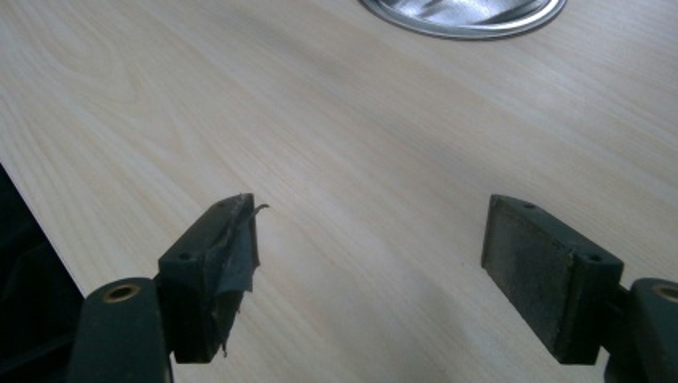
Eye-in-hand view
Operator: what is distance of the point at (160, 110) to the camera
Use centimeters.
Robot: ~17.9 centimeters
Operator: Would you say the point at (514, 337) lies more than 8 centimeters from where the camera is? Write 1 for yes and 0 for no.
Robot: 1
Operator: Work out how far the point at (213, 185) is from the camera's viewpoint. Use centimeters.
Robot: ~15.4 centimeters
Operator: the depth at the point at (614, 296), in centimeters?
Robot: ~6.5 centimeters
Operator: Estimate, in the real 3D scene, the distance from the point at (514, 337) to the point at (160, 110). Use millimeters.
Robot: ~188 millimeters
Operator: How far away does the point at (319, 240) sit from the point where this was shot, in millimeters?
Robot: ~140 millimeters
